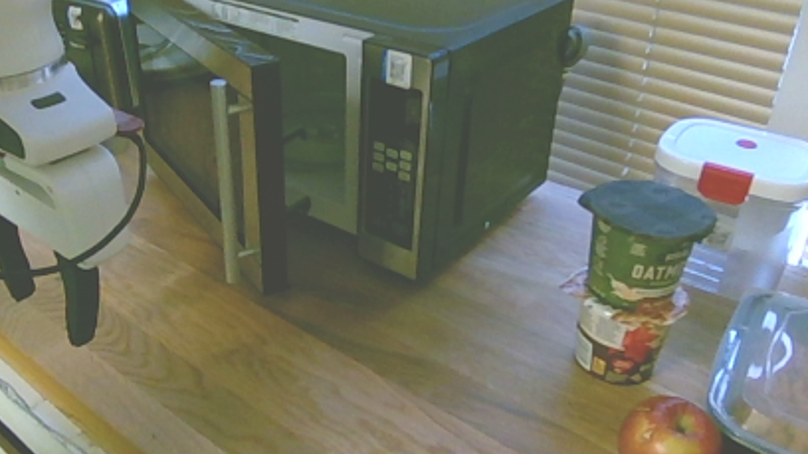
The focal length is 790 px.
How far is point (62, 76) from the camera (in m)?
0.525
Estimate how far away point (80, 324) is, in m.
0.594
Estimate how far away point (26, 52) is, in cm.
49.6
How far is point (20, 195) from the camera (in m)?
0.544
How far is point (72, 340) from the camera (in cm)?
60.0
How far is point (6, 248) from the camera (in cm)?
62.9
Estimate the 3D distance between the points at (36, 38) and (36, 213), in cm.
11.7
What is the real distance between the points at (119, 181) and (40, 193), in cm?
5.7
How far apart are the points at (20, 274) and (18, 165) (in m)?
0.172
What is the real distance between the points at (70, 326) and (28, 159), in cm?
16.0
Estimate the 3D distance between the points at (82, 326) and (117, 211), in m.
0.123
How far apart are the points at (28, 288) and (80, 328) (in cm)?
9.1
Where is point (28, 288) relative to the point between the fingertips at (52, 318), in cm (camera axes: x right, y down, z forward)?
-2.7, -2.2, 2.1
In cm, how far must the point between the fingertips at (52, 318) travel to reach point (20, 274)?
4.7
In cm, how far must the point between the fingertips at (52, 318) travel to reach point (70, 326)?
5.3
